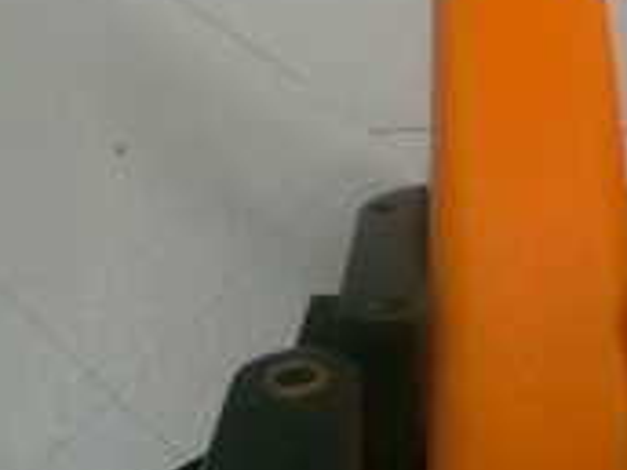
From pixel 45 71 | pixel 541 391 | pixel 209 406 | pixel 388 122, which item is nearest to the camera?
pixel 541 391

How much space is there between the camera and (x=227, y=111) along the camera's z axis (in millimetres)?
224

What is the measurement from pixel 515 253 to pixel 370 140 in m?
0.132

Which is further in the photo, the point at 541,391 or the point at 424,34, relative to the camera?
the point at 424,34

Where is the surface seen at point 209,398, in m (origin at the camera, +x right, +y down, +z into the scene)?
(-0.023, 0.037, 0.186)

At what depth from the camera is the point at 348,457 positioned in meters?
0.062

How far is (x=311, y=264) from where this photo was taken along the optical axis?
19.9 cm

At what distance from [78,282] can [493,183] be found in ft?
0.455

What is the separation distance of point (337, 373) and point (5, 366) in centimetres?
14.3

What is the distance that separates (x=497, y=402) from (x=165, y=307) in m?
0.131

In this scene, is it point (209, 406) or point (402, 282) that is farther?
point (209, 406)

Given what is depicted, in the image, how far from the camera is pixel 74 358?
194 mm

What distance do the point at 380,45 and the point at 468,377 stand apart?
6.50 inches

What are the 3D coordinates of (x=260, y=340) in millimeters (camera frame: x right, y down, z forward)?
(-12, 25, 191)

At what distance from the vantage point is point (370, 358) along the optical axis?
0.257 feet

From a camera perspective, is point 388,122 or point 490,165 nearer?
point 490,165

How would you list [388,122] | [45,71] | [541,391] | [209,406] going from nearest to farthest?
[541,391] → [209,406] → [388,122] → [45,71]

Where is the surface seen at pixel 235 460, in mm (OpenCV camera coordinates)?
(-6, 17, 63)

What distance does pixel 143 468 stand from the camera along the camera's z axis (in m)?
0.180

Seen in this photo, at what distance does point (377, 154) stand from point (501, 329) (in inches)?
5.28

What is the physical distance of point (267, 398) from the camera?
0.070m

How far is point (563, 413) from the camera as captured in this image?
0.250 feet

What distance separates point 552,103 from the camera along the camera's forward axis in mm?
93
